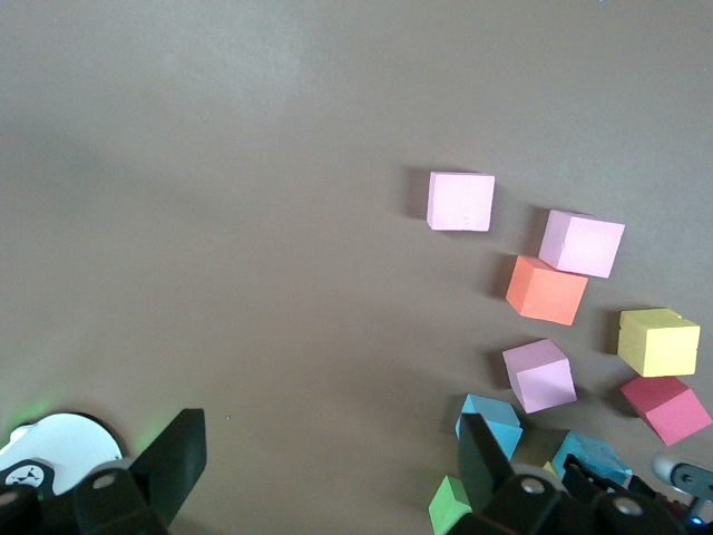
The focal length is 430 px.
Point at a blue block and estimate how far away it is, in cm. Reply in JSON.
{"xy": [498, 412], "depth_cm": 57.0}
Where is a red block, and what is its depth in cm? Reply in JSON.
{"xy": [662, 400], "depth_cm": 53.1}
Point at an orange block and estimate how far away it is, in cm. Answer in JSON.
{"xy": [543, 292], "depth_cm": 49.3}
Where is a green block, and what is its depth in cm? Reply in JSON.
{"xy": [449, 506], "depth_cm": 58.7}
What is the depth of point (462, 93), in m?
0.496
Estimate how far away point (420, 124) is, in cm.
50.8
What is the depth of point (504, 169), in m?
0.517
